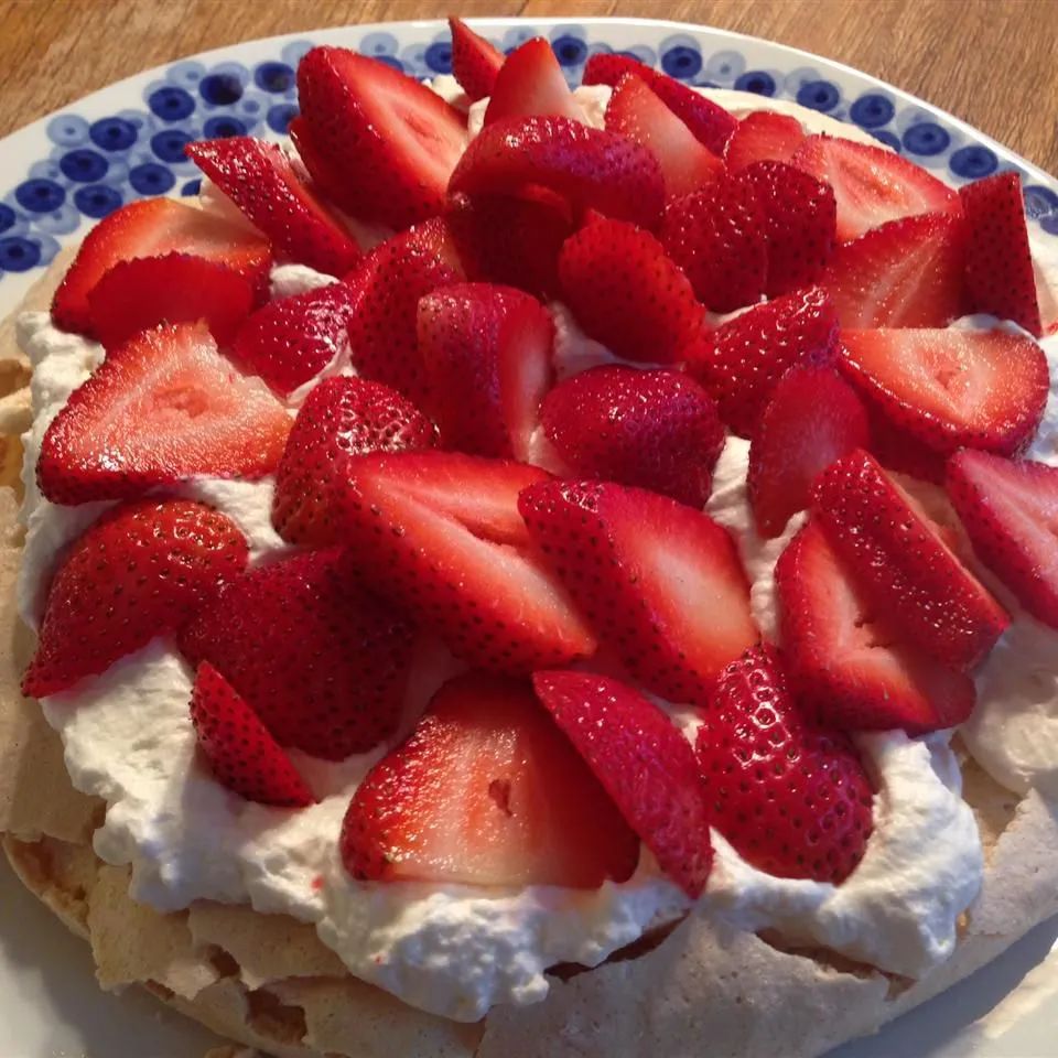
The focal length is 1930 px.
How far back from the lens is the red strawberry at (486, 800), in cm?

26.3 cm or so.

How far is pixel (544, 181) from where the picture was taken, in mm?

About 320 mm.

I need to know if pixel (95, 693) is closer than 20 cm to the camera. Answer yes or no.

no

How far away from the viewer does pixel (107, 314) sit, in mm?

Pixel (107, 314) sits about 320 mm away.

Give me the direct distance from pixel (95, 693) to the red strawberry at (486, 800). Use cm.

Just about 6.3 cm.

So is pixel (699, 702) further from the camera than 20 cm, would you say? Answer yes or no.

yes

